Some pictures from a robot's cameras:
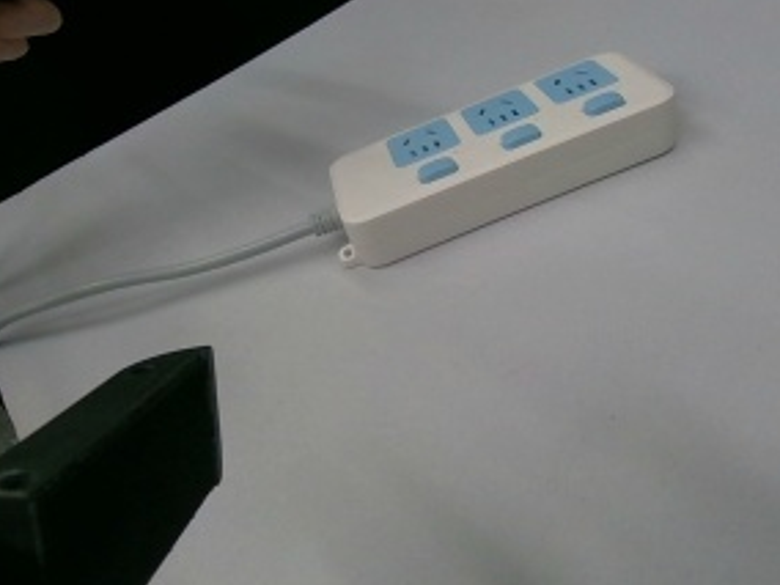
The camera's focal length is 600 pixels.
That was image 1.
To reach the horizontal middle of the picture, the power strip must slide left.
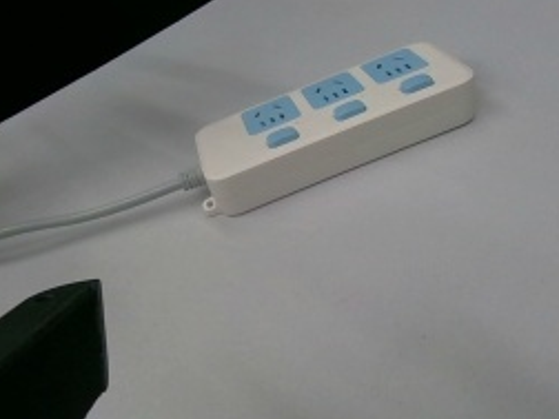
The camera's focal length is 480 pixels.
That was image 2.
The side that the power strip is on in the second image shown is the right.
